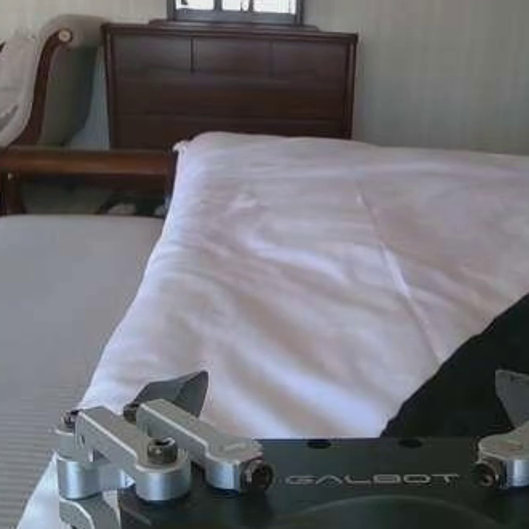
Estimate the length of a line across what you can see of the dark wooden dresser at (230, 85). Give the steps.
Real size ≈ 112.2 cm
Endpoints: (108, 85), (353, 85)
Size in the image = 353 - 108 = 245 px
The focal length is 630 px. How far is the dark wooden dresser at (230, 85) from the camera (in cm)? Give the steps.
Depth = focal length · real size / size in the image = 630 · 112.2 / 245 = 288.5 cm
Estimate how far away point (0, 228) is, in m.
1.369
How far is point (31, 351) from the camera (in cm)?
87.7
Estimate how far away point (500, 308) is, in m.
0.671
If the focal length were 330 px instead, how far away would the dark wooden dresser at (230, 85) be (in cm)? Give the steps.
Depth = focal length · real size / size in the image = 330 · 112.2 / 245 = 151.1 cm
